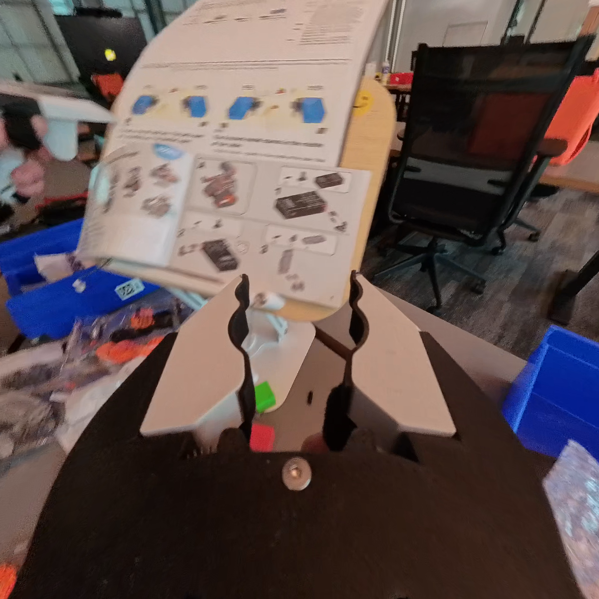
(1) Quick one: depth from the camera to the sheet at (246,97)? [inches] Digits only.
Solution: 10.3
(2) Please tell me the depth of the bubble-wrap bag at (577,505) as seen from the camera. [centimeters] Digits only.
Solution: 20.3
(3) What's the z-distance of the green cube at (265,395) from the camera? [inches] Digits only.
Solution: 12.5
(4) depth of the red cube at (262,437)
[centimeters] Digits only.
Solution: 28.5
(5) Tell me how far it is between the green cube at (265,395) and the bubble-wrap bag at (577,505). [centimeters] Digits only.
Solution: 29.4
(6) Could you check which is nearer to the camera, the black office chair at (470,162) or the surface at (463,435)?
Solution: surface at (463,435)
